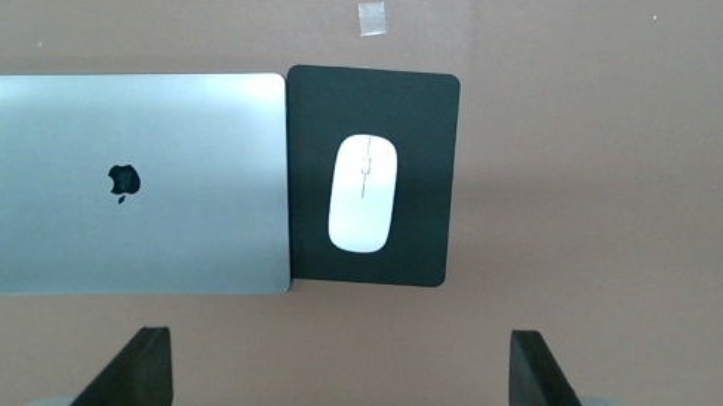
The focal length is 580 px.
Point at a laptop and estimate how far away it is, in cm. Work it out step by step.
Position in the image: (114, 182)
Edge pixels: (126, 76), (126, 292)
Size in the image = 292 - 76 = 216 px
True size ~ 20.6 cm
Depth = focal length * true size / size in the image = 580 * 20.6 / 216 = 55.3 cm
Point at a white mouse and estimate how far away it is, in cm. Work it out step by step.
Position in the image: (365, 165)
Edge pixels: (357, 252), (368, 136)
Size in the image = sqrt((368 - 357)**2 + (252 - 136)**2) = 117 px
True size ~ 10.9 cm
Depth = focal length * true size / size in the image = 580 * 10.9 / 117 = 54.0 cm
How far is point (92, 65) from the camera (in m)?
0.536
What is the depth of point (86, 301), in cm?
55.9
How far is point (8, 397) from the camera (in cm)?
56.9
